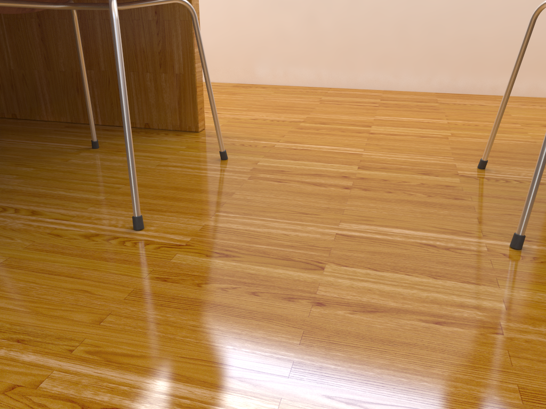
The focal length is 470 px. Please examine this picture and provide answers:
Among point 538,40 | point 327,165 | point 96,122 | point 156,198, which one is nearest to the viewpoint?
point 156,198

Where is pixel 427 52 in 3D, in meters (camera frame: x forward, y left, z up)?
(2.03, -0.66, 0.65)

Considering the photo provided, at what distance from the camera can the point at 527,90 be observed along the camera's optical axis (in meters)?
1.99

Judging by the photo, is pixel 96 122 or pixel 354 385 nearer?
pixel 354 385

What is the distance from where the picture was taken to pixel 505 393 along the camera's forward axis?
46 cm

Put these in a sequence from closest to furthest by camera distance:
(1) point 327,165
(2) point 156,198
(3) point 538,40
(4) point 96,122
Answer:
1. (2) point 156,198
2. (1) point 327,165
3. (4) point 96,122
4. (3) point 538,40

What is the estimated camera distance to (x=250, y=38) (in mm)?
2207

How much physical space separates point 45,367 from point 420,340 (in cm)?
41

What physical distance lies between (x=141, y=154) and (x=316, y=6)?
1.27 m

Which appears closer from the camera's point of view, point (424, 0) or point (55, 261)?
point (55, 261)

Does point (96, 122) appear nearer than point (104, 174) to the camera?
No

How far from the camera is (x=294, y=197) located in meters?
0.93

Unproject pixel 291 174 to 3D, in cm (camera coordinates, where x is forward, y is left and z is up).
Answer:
(106, -4, 7)

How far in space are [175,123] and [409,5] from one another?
119 cm

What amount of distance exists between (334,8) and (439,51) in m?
0.49

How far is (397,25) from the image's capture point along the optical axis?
6.64ft

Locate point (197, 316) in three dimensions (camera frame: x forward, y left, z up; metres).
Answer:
(0.57, 0.09, -0.14)

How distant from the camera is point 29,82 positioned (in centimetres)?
149

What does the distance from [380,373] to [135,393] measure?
0.25 m

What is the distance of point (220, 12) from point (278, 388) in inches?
80.9

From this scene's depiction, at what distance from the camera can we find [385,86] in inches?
83.9

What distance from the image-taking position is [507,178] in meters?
1.04

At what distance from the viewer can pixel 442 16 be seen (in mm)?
1967
